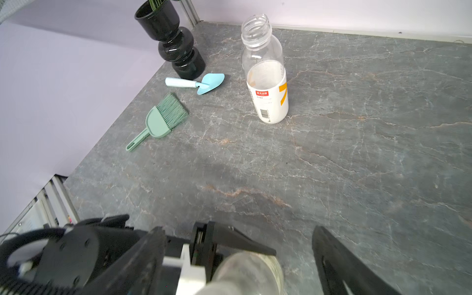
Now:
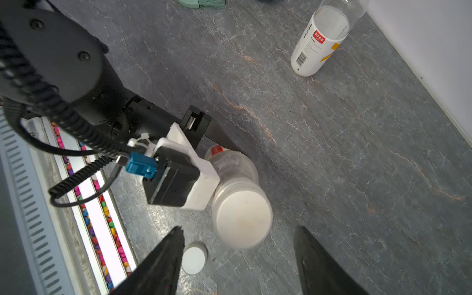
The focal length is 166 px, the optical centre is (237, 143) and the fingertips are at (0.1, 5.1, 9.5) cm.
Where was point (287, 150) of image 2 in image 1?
[308, 208]
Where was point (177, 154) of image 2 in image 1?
out of view
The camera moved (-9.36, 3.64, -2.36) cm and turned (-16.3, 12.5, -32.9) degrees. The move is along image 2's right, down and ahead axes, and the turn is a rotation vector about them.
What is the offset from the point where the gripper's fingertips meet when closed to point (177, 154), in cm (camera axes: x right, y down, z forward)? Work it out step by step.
In image 1: out of view, so can't triangulate
Depth ≈ 12.6 cm
Right of the camera = (x - centre x) * depth / focal length = (177 - 237) * 12.6 / 166 = -4.6 cm
Down from the camera = (y - centre y) * depth / focal length = (154 - 143) * 12.6 / 166 = 0.8 cm
From the fingertips = (right, down, depth) - fingertips = (-4.6, 0.8, 12.6) - (0.1, 5.1, 9.5) = (-4.7, -4.3, 3.1) cm
Between the fingers? no
